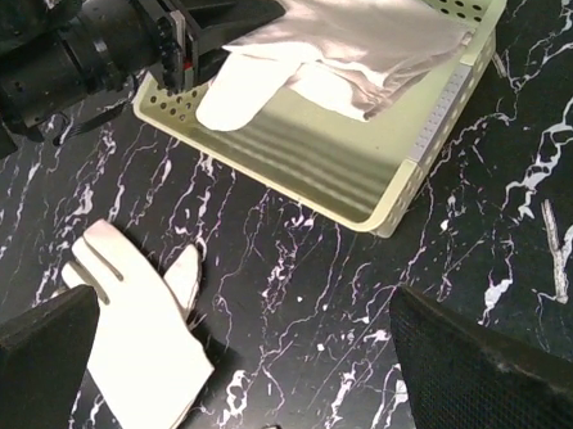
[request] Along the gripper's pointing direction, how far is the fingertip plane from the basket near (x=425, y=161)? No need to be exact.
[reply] Roughly 22 cm ahead of the tips.
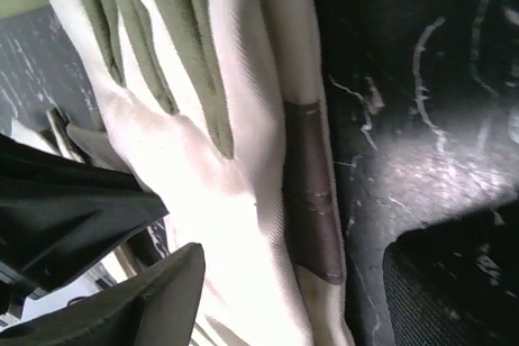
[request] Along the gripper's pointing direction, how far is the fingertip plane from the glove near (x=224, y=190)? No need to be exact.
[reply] Roughly 2 cm ahead of the tips.
